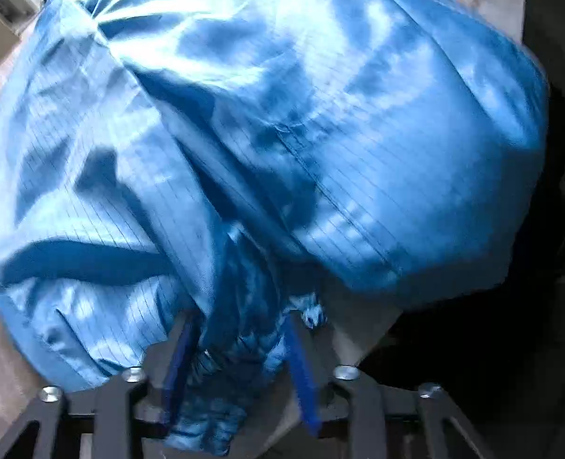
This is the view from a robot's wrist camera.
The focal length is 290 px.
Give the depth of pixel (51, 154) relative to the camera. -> The camera is 14.7 centimetres from pixel (51, 154).
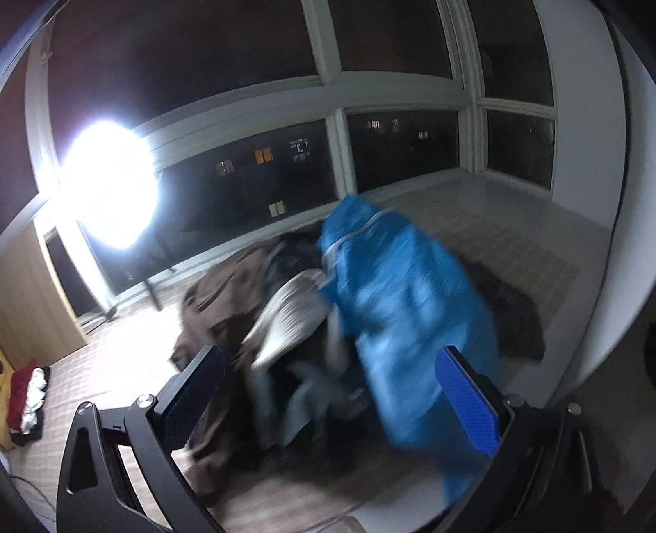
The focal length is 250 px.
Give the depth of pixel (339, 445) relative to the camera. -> The camera is 22.7 centimetres from pixel (339, 445).
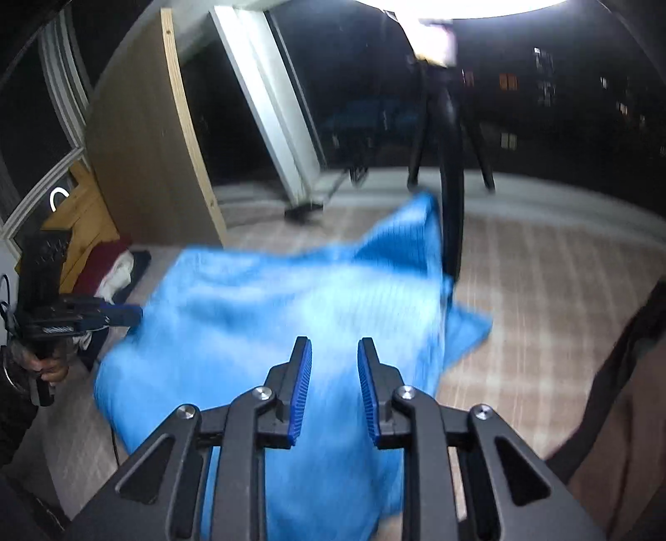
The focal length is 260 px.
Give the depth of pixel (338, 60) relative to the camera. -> The camera is 25.3 centimetres from pixel (338, 60).
